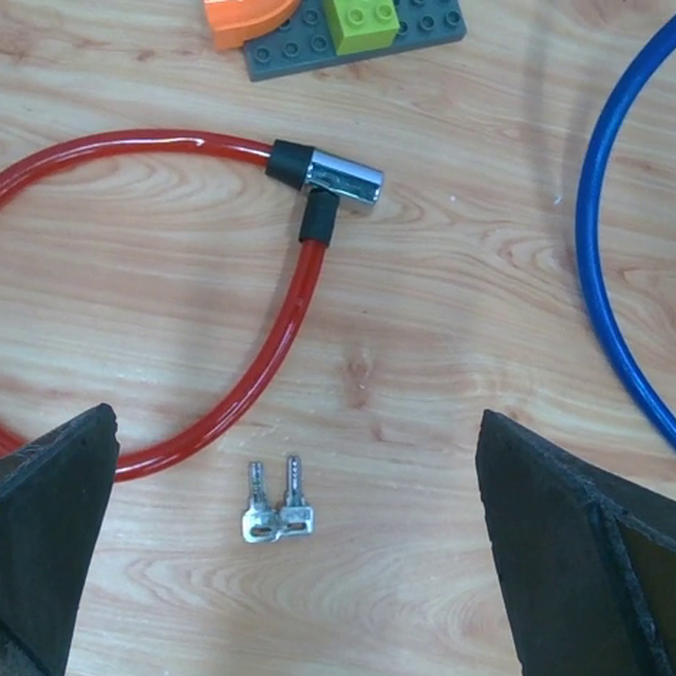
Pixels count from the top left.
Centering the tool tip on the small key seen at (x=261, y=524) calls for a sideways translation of 19 millimeters to the left.
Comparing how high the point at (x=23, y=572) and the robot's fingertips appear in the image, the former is lower.
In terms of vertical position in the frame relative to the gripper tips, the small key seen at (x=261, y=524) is further down.
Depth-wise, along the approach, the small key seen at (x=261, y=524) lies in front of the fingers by 51 millimeters.
